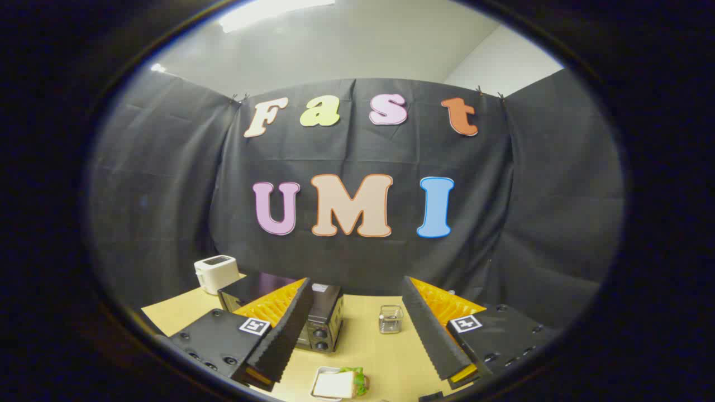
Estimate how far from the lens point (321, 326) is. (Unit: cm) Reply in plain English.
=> Roughly 32.3 centimeters from the viewpoint.
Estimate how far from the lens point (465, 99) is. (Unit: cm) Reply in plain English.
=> Roughly 72.2 centimeters from the viewpoint.
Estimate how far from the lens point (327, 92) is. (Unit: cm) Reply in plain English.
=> Roughly 81.9 centimeters from the viewpoint.
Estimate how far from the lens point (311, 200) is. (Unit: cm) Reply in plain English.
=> Roughly 81.4 centimeters from the viewpoint.
